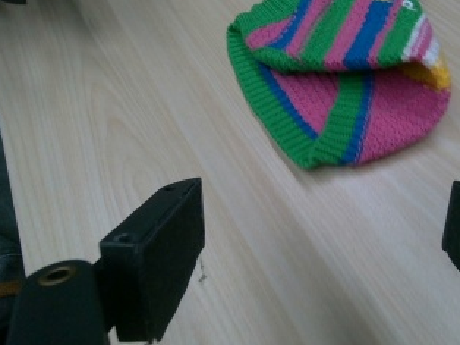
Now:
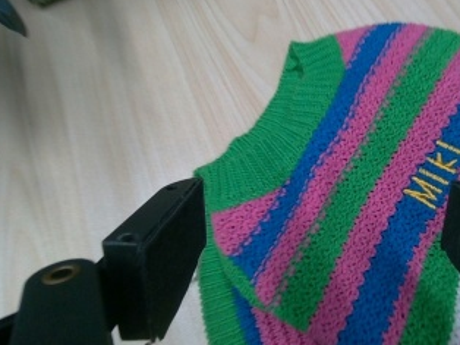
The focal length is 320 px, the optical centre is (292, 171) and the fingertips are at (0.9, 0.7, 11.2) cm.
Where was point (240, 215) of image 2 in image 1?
[267, 30]
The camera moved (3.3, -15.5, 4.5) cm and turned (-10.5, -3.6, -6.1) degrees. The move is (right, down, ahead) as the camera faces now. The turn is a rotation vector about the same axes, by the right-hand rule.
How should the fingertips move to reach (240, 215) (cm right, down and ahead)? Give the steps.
In image 1: (267, 30)
Lens distortion: small
With the camera's turn undone = (267, 30) rotated by (10.5, 3.6, 6.1) degrees = (306, -48)
Disparity in y = -48 - 215 = -263 px
Pixels from centre = -48 - 171 = -219 px
Depth = (focal length * move down - pixels from centre * move ahead) / disparity = (320 * (-15.5) - (-219) * 4.5) / (-263) = (-4960 - (-985.5)) / (-263) = -3974.5 / (-263) = 15.1 cm
Right of the camera = (x - centre x) * depth / focal length = (240 - 292) * 15.1 / 320 = -2.5 cm
Down from the camera = (y - centre y) * depth / focal length = (215 - 171) * 15.1 / 320 = 2.1 cm
Offset = (right, down, depth) - fingertips = (-2.5, 2.1, 15.1) - (0.9, 0.7, 11.2) = (-3.4, 1.4, 3.9) cm
Would closing now pinch that exact spot? no
